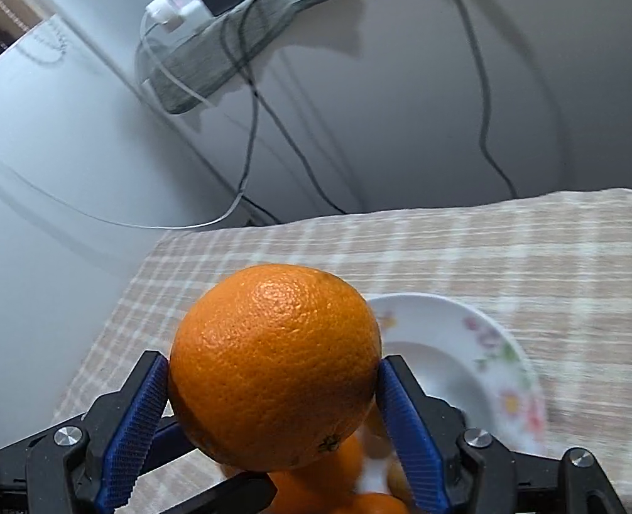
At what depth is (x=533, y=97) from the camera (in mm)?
312

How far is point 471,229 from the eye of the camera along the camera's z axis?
0.834 feet

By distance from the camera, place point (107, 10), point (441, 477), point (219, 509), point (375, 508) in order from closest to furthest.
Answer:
1. point (441, 477)
2. point (219, 509)
3. point (375, 508)
4. point (107, 10)

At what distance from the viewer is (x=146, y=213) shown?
1.846 feet

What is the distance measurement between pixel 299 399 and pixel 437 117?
0.373 metres

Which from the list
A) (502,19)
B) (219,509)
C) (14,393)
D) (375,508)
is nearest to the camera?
(219,509)

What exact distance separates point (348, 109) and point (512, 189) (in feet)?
0.712

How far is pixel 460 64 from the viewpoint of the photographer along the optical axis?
32.3 cm

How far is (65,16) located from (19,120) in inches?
7.57

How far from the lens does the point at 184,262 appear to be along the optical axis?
0.465 m

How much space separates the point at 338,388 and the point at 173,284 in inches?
15.39

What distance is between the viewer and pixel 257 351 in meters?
0.095

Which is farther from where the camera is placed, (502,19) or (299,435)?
(502,19)

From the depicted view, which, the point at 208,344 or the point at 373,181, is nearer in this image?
the point at 208,344

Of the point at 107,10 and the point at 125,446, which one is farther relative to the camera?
the point at 107,10

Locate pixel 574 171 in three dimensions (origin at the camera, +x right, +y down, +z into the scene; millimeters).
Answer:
(289, -93, 350)

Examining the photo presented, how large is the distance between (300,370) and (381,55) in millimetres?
355

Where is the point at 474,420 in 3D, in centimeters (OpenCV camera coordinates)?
(7.8, 7.6, 16.2)

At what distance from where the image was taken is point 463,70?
1.072ft

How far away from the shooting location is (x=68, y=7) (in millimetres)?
422

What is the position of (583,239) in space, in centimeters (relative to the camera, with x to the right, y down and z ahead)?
(16.5, -1.1, 19.6)

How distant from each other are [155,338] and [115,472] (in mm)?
360

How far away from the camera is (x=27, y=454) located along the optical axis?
0.061m
